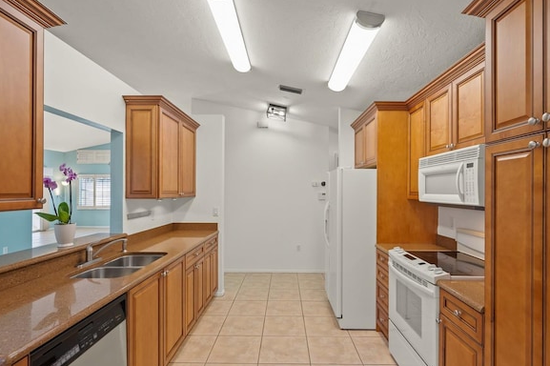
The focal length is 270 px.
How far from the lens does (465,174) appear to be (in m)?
1.74

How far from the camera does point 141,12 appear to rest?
223 cm

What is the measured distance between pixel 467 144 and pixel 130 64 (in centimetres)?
349

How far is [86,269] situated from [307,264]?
3668 millimetres

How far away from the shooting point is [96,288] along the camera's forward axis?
1637 millimetres

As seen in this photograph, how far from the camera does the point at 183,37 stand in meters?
2.59

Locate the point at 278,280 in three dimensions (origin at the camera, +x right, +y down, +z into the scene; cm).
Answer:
(7, 164, 459)

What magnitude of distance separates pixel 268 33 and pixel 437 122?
5.40 feet

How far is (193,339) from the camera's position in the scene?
2777 millimetres

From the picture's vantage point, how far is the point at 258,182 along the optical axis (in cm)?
511

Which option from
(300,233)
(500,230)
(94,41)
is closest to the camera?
(500,230)

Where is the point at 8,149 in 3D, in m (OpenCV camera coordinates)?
(-1.20, -0.15, 1.28)

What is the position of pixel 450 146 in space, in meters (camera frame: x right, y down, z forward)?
(1.39, -0.29, 2.13)

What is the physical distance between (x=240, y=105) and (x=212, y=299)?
10.4 feet

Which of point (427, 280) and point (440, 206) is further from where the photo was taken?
point (440, 206)

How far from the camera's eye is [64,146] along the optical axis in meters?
7.46

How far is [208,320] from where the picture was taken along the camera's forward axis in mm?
3182

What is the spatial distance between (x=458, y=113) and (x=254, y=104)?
323cm

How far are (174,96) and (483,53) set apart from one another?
4172mm

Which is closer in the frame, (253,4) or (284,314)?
(253,4)

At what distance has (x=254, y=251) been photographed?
508 cm

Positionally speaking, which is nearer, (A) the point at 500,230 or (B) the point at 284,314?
(A) the point at 500,230

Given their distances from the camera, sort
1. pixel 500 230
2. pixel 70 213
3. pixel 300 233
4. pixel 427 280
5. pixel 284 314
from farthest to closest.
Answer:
pixel 300 233
pixel 284 314
pixel 70 213
pixel 427 280
pixel 500 230
